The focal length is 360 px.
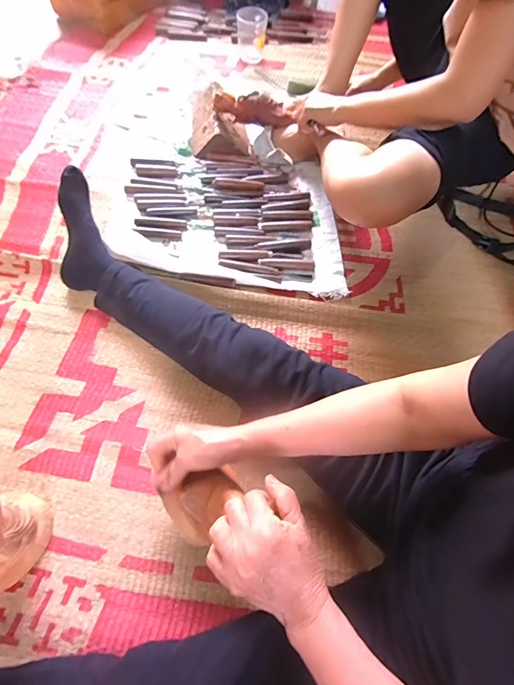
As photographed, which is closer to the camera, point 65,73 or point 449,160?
point 449,160

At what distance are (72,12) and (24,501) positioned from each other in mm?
1312

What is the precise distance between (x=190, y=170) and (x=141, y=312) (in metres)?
0.42

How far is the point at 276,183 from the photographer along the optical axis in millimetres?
821

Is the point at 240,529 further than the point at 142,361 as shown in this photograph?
No

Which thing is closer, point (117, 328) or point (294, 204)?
point (117, 328)

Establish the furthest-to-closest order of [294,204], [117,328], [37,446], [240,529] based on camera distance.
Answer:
[294,204], [117,328], [37,446], [240,529]

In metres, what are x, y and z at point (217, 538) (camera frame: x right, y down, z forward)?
(-0.037, 0.185, 0.336)

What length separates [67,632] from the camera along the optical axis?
44.4cm

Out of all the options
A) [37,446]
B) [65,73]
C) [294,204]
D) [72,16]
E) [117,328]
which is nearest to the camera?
[37,446]

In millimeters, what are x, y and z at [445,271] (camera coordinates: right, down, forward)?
(385, -144, 728)

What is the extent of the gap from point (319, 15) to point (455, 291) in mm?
1056

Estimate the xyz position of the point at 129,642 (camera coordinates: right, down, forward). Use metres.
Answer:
(-0.159, 0.372, 0.442)

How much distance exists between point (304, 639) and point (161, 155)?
2.986 feet

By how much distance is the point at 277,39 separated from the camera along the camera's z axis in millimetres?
1091

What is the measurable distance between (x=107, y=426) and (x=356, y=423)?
396 millimetres

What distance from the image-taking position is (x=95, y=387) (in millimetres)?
601

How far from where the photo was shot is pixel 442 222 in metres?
0.81

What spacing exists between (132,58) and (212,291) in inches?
32.27

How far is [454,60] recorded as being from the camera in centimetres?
52.3

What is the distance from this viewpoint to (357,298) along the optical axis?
27.77 inches

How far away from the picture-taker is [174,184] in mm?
801

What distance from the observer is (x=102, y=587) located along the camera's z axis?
472mm
